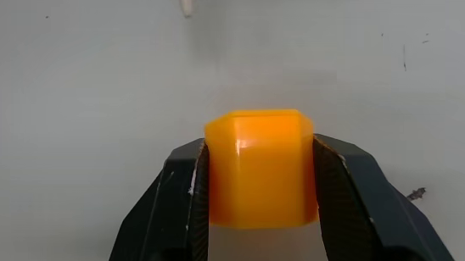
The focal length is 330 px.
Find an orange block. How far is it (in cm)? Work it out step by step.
Location: (260, 150)
Endpoints: (258, 111), (264, 227)
Size in the image = √((264 - 258)² + (227 - 111)²) = 116 px
Physical size ≈ 3.0 cm
Depth = focal length × physical size / size in the image = 330 × 3.0 / 116 = 8.5 cm
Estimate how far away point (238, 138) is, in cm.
8.6
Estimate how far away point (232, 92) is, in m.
0.115
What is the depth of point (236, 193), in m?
0.085
